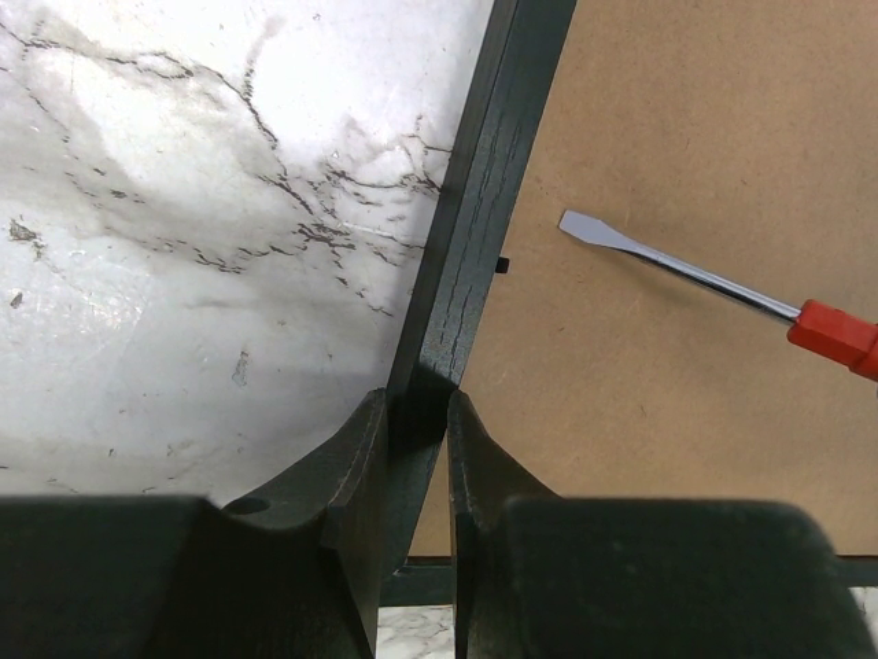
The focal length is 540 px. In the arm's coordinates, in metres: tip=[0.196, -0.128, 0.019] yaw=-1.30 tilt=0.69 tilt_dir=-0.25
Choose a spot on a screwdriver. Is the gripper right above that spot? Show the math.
Screwdriver: pixel (825, 330)
Spot straight below the gripper: (412, 396)
Error right in the picture ~ 0.075 m
Error up in the picture ~ 0.028 m
Picture right, in the arm's axes = (cos(yaw), sin(yaw)) = (cos(-1.30), sin(-1.30)) = (0.267, -0.964)
Picture up, in the arm's axes = (-sin(yaw), cos(yaw)) = (0.964, 0.267)
Move = error right * picture right + error up * picture up = 0.075 * (0.267, -0.964) + 0.028 * (0.964, 0.267) = (0.047, -0.065) m
Target = tip + move = (0.196, -0.128) + (0.047, -0.065) = (0.243, -0.193) m
Distance to move = sqrt(0.047**2 + (-0.065)**2) = 0.080 m
Lined up (within 0.02 m)? 0.080 >= 0.02, so no
